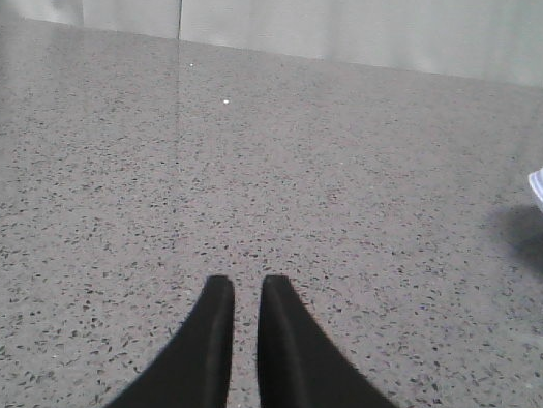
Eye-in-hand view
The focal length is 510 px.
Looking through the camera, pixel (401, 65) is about 23.8 inches away.
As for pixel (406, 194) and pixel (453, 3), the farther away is pixel (453, 3).
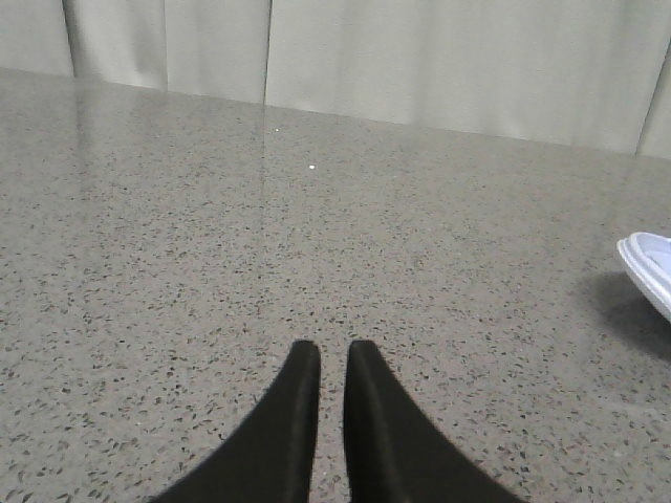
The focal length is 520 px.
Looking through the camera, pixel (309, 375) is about 3.7 inches away.
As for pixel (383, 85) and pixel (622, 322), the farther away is pixel (383, 85).
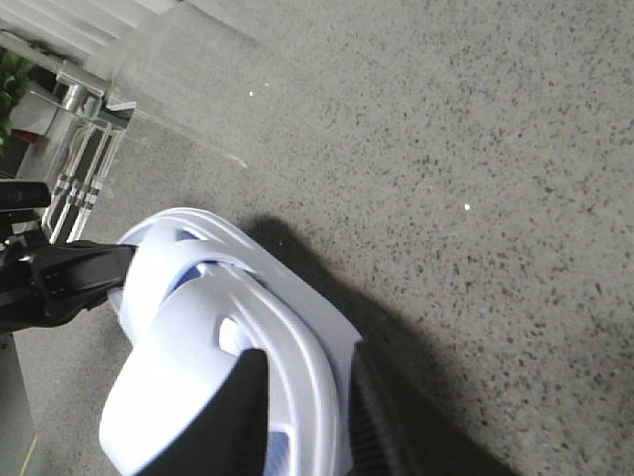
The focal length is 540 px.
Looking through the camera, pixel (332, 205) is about 13.5 inches away.
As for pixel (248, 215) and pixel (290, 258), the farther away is pixel (248, 215).
